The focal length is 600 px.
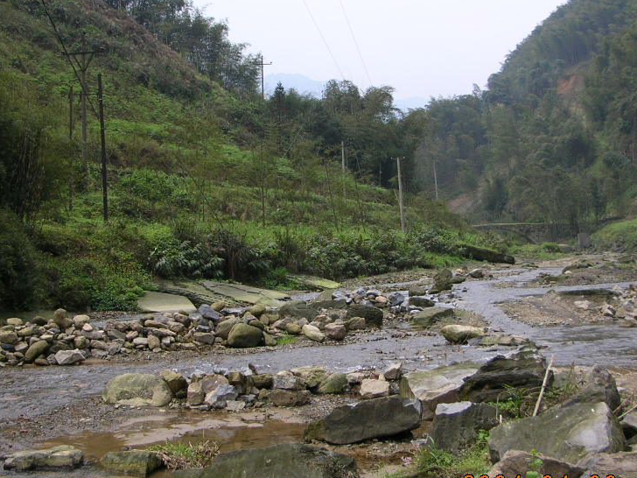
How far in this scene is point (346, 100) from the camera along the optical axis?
6071 centimetres

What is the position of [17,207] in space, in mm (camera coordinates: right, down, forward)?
(-7529, -807, 15238)

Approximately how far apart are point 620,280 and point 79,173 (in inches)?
765

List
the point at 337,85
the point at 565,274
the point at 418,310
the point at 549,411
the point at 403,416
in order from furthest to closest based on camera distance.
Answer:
the point at 337,85 > the point at 565,274 > the point at 418,310 > the point at 403,416 > the point at 549,411

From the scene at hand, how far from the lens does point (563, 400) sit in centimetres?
578

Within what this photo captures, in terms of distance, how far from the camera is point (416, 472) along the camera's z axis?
449 centimetres

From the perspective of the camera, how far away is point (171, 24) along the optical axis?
6141 centimetres

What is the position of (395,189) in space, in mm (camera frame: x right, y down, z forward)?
(7050, -4506, 54442)

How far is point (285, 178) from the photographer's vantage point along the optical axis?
36.1m

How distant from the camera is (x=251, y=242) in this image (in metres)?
22.2

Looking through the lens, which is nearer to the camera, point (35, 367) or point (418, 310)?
point (35, 367)

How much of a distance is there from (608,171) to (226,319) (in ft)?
217

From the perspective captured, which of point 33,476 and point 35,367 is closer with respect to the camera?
point 33,476

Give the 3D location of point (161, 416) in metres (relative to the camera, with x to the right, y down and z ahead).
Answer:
(-1.83, 2.07, 7.17)

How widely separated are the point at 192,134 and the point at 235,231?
7525 mm

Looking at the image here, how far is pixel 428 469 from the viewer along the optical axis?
4499mm

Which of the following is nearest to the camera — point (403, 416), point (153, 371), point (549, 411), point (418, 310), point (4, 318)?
point (549, 411)

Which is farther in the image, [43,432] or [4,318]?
[4,318]

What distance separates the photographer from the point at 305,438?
610 centimetres

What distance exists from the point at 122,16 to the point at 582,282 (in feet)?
163

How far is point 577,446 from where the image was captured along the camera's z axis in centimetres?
413

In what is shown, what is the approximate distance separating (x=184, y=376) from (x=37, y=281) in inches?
267

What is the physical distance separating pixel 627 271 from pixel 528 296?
8332 millimetres
